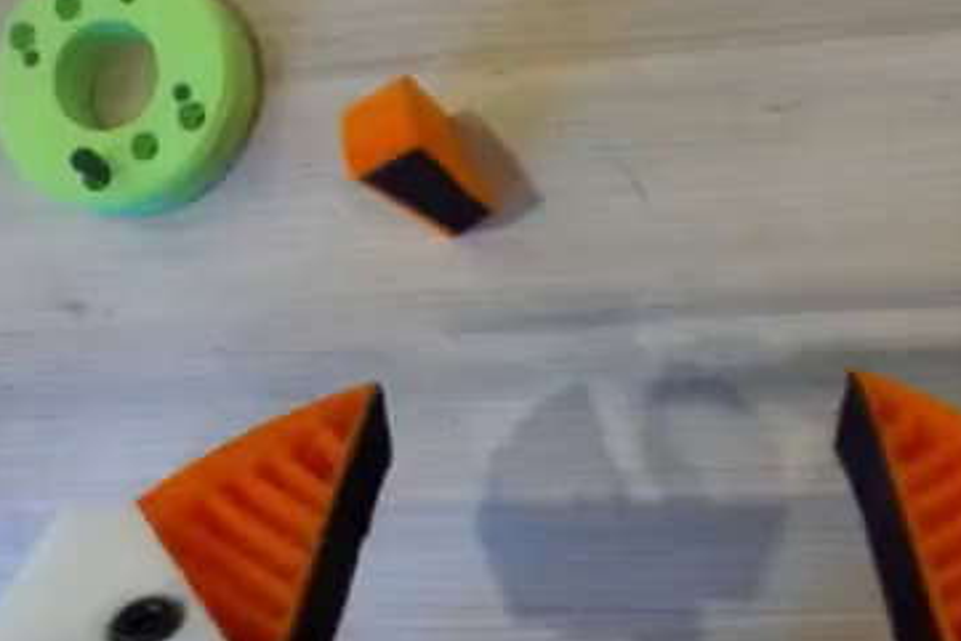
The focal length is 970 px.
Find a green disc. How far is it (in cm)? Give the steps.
Position in the image: (137, 166)
Endpoints: (2, 40), (247, 130)
Span in the image = √((247 − 2)² + (130 − 40)²) = 261 px
Physical span ≈ 9.0 cm
Depth = focal length × physical span ÷ span in the image = 970 × 9.0 ÷ 261 = 33.4 cm
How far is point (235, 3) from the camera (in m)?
0.343
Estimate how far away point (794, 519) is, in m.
0.310
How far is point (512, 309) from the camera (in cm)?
32.5
